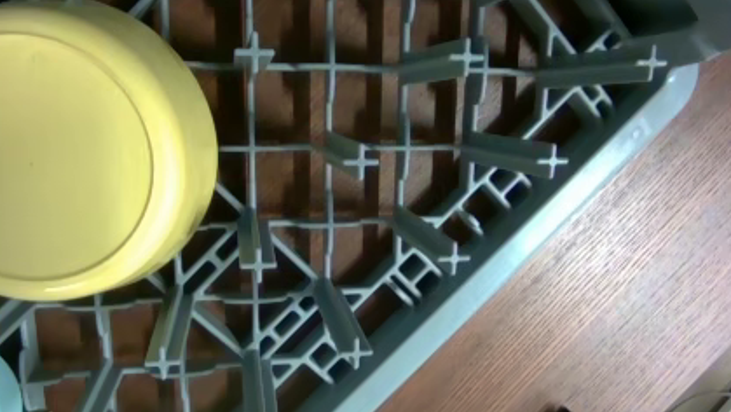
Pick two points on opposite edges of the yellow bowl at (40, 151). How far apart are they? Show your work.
Actual size ~ 10.0 cm
Opposite edges: (8, 4), (82, 297)
Size in the image = sqrt((82 - 8)**2 + (297 - 4)**2) = 302 px
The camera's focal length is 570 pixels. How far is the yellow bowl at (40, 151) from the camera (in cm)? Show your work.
Distance from the camera = focal length * actual size / size in the image = 570 * 10.0 / 302 = 18.9 cm
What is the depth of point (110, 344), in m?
0.285
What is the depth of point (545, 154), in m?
0.239
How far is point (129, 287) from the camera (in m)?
0.283
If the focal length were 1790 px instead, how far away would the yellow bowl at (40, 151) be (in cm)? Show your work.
Distance from the camera = focal length * actual size / size in the image = 1790 * 10.0 / 302 = 59.3 cm
